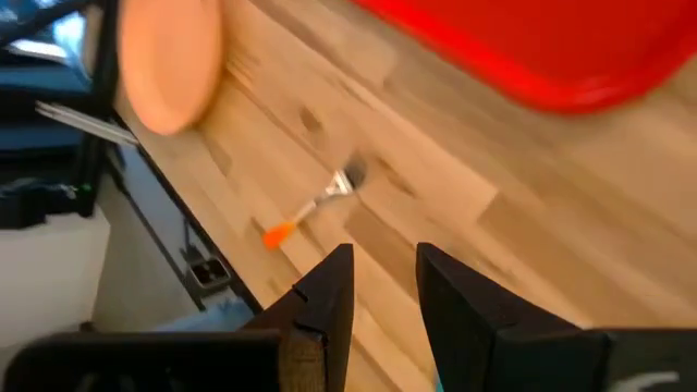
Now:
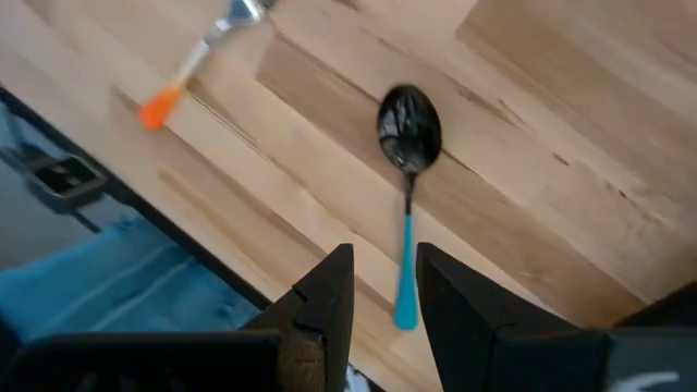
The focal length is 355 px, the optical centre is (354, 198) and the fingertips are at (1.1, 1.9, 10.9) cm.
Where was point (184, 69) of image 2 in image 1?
[298, 214]
